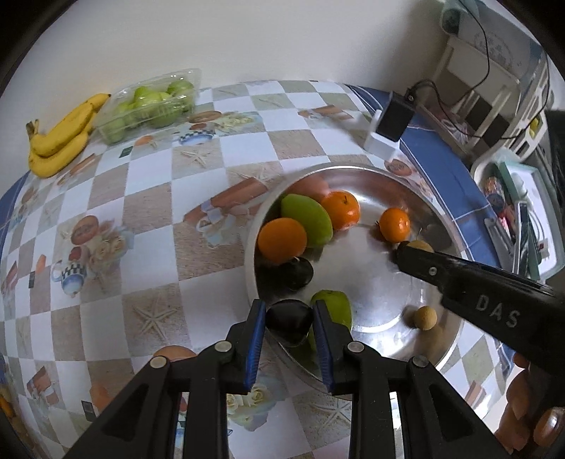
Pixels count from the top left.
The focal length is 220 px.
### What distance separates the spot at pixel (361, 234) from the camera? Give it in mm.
Roughly 224 millimeters.

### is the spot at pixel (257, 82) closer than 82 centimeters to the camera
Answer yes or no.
Yes.

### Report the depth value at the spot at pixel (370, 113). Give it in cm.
The spot at pixel (370, 113) sits about 34.5 centimeters away.

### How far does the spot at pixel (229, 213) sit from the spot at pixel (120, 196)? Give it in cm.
About 15.1 centimeters apart.

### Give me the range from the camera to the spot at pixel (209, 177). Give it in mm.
The camera is 230 millimeters from the spot at pixel (209, 177).

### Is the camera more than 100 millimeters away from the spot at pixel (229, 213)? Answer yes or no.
Yes.

